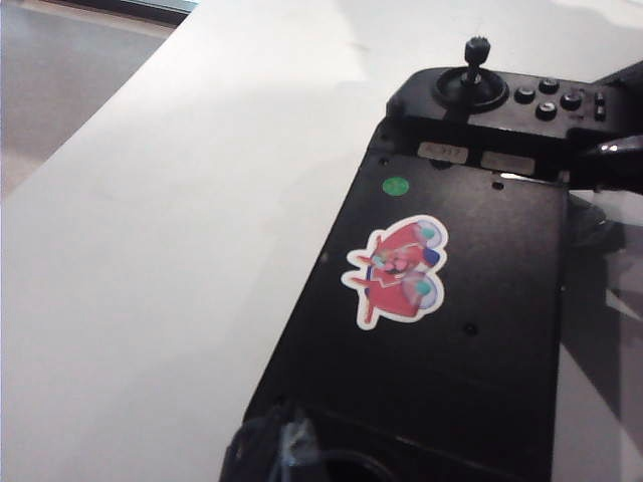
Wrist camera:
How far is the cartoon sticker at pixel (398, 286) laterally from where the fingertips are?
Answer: About 0.031 meters to the right.
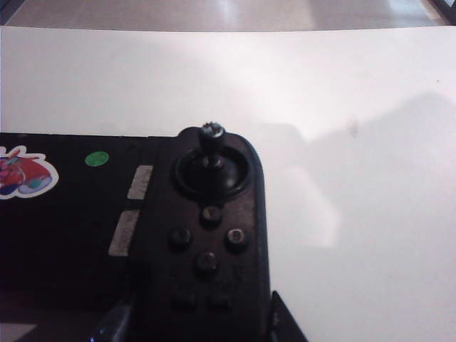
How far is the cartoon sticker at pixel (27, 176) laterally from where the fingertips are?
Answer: About 0.081 meters to the left.
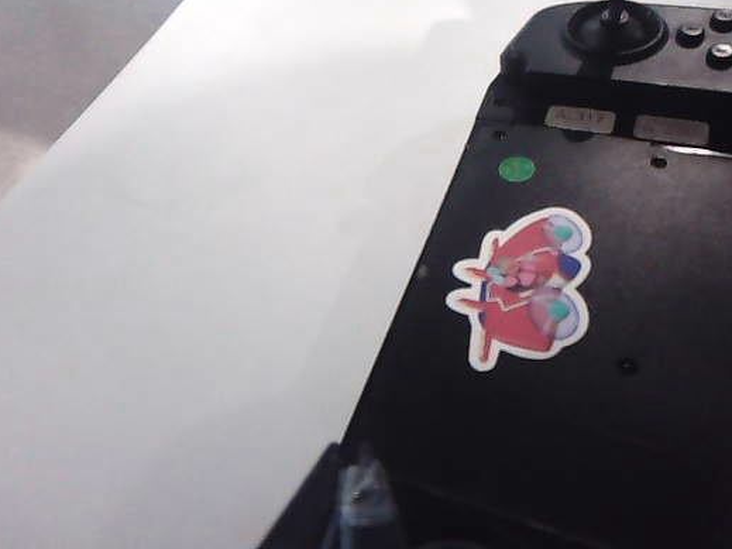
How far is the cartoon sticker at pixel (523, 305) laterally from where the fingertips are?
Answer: About 0.036 meters to the right.
